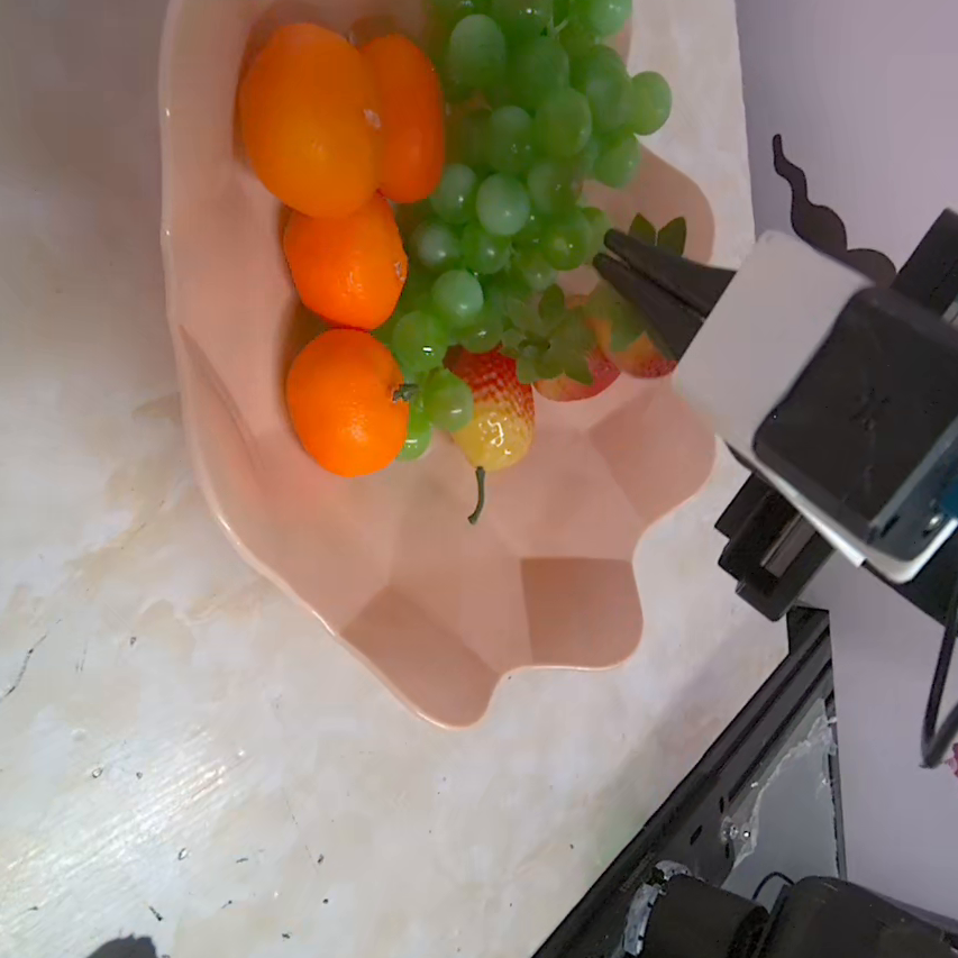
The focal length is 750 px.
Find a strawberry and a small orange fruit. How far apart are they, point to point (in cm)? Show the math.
Strawberry: at (494, 437), depth ≈ 28.2 cm
Small orange fruit: at (308, 96), depth ≈ 18.9 cm
Difference across the image ≈ 8.0 cm
Depth difference = 28.2 − 18.9 = 9.3 cm
Straight-line distance = √(difference across the image² + depth difference²) = √(8.0² + 9.3²) = 12.3 cm
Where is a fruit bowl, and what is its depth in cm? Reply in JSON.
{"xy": [457, 601], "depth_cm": 27.5}
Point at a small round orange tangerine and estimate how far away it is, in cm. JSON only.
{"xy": [412, 105], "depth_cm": 22.3}
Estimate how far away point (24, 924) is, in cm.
20.6
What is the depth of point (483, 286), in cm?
27.4
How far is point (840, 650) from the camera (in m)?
0.664
